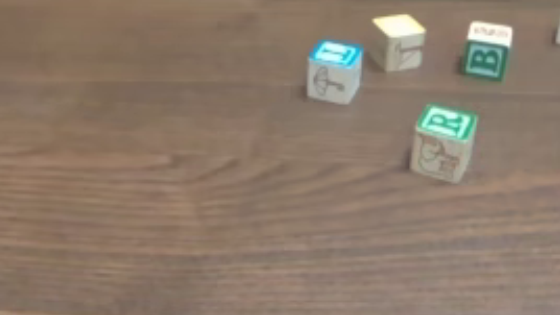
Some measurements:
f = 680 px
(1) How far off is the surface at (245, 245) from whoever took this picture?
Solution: I'd say 34.7 centimetres.
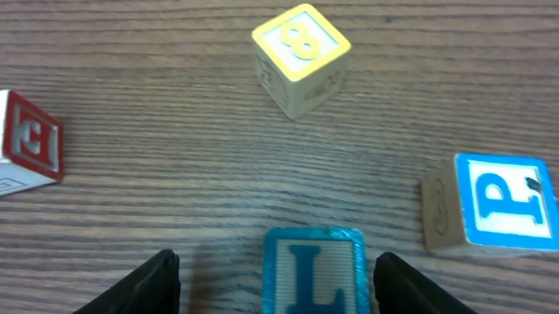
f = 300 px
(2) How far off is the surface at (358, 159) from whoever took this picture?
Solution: I'd say 13.4 centimetres.
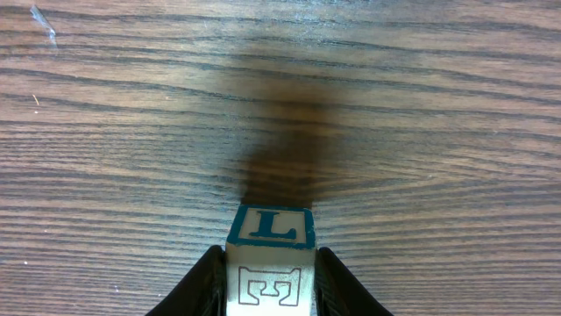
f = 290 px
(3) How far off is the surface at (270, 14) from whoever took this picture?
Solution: I'd say 10.0 centimetres.
